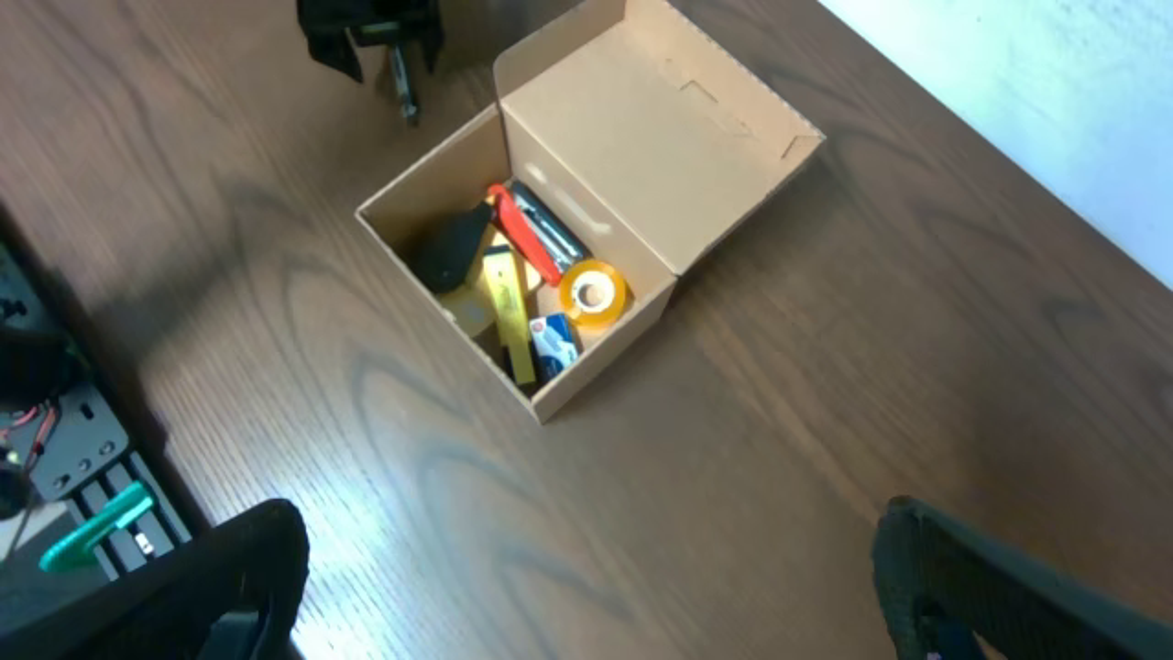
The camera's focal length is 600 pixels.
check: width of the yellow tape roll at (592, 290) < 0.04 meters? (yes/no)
No
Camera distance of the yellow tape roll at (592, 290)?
About 500 millimeters
